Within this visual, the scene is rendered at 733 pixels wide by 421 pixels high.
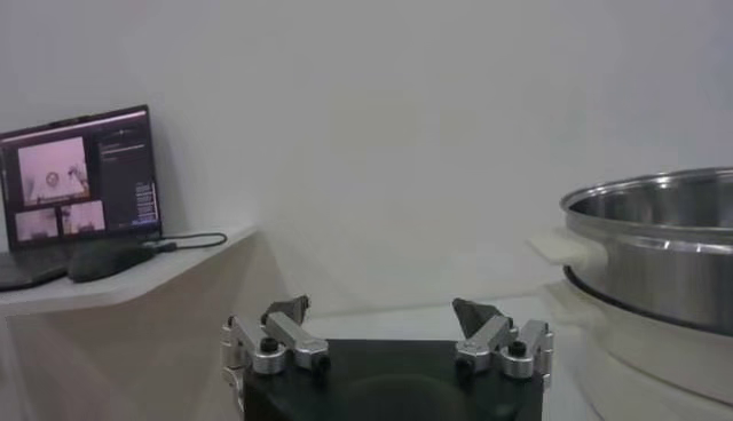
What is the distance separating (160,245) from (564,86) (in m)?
0.694

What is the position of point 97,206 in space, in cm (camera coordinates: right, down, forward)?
(-51.8, -1.1, 71.4)

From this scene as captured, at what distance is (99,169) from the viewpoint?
2.332 feet

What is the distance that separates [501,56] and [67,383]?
1.159m

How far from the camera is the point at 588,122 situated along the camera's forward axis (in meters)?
0.621

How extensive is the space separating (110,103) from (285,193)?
39.6 cm

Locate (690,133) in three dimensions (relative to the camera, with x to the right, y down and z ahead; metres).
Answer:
(0.512, -0.125, 0.593)

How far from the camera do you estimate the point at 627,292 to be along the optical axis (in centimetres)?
30.9

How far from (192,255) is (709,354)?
0.558 metres

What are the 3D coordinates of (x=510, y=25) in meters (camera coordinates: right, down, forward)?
(0.234, -0.307, 0.616)

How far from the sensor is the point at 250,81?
2.267 feet

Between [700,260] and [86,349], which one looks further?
[86,349]

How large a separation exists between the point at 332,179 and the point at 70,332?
705 mm

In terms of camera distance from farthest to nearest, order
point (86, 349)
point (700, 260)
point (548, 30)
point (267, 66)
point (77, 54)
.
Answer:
1. point (86, 349)
2. point (77, 54)
3. point (267, 66)
4. point (548, 30)
5. point (700, 260)

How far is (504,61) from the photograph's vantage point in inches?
24.65

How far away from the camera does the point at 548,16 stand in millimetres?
606

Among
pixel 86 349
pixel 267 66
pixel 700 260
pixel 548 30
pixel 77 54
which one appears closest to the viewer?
pixel 700 260

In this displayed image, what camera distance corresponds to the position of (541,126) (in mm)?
633

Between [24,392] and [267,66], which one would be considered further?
[24,392]

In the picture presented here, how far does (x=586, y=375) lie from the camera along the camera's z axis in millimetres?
395

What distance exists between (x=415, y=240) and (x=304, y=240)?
0.212 meters

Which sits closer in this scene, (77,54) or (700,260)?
(700,260)

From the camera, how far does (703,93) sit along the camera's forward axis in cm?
58.2
